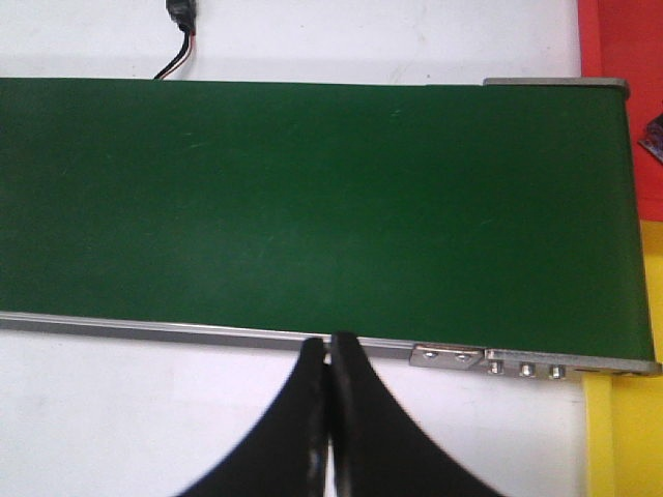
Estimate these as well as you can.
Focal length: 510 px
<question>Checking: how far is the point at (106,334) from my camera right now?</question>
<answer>Depth: 32.3 cm.</answer>
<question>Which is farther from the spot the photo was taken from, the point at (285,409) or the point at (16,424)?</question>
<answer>The point at (16,424) is farther.</answer>
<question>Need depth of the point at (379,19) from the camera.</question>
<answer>Approximately 40.1 cm.</answer>
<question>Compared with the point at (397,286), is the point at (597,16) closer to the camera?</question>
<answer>no</answer>
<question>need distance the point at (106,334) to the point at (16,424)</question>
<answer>Looks like 7.8 cm.</answer>
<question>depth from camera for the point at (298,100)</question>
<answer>Maybe 30.0 cm.</answer>
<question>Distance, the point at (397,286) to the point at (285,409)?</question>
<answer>~18.1 cm</answer>
